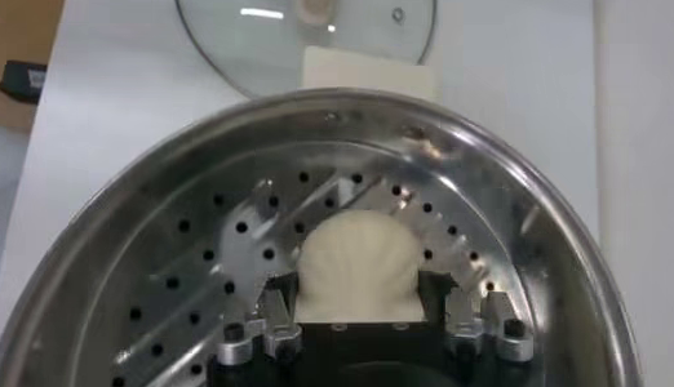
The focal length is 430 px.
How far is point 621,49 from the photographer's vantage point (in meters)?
0.496

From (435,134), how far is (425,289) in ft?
0.268

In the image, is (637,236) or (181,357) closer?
(181,357)

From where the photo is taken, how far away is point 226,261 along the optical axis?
0.833ft

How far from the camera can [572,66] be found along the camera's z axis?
0.510 metres

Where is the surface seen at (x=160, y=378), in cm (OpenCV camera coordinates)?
(-9.7, 10.2, 23.5)

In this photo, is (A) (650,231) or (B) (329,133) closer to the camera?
(B) (329,133)

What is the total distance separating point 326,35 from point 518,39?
0.767 ft

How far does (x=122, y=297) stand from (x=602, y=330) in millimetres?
267

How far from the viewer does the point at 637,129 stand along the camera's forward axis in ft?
1.521

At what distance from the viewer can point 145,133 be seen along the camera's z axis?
40.3 cm

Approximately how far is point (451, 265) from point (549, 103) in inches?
12.40

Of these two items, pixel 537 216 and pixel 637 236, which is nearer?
pixel 537 216

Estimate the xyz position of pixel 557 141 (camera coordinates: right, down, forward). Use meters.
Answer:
(0.255, -0.060, 0.487)

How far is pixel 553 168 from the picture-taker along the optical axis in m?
0.479

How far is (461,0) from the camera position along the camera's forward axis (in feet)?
1.612

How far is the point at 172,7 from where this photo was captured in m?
0.427

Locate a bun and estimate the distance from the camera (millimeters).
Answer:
[359,262], 224 millimeters
